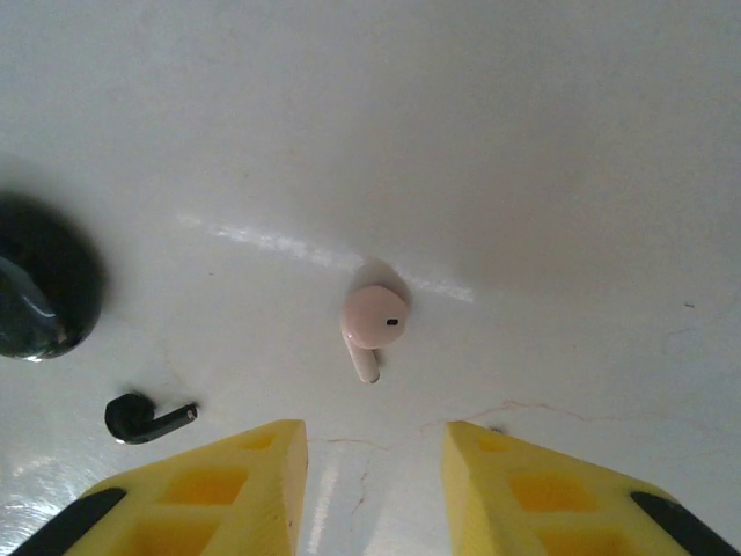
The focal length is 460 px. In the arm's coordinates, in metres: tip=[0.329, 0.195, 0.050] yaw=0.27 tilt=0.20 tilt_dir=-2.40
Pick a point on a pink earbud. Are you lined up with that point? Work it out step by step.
Pink earbud: at (374, 313)
Where the gripper would land: (395, 341)
Offset right in the image: about -0.006 m
Offset up in the image: about 0.009 m
Image right, in the arm's axes = (cos(yaw), sin(yaw)) = (cos(0.27), sin(0.27)) = (0.964, 0.267)
Image up, in the arm's axes = (-sin(yaw), cos(yaw)) = (-0.267, 0.964)
Move = offset right * image right + offset up * image up = -0.006 * (0.964, 0.267) + 0.009 * (-0.267, 0.964) = (-0.008, 0.007) m
Goal = tip + move = (0.329, 0.195) + (-0.008, 0.007) = (0.321, 0.202) m
Distance to move = sqrt((-0.008)^2 + 0.007^2) = 0.011 m
Lined up (within 0.02 m)? 0.011 < 0.02, so yes
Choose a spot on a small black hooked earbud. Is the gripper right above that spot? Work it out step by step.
Small black hooked earbud: at (132, 423)
Where the gripper would land: (395, 341)
Offset right in the image: about -0.091 m
Offset up in the image: about -0.046 m
Image right, in the arm's axes = (cos(yaw), sin(yaw)) = (cos(0.27), sin(0.27)) = (0.964, 0.267)
Image up, in the arm's axes = (-sin(yaw), cos(yaw)) = (-0.267, 0.964)
Move = offset right * image right + offset up * image up = -0.091 * (0.964, 0.267) + (-0.046) * (-0.267, 0.964) = (-0.075, -0.069) m
Goal = tip + move = (0.329, 0.195) + (-0.075, -0.069) = (0.254, 0.126) m
Distance to move = sqrt((-0.075)^2 + (-0.069)^2) = 0.102 m
Lined up (within 0.02 m)? 0.102 >= 0.02, so no
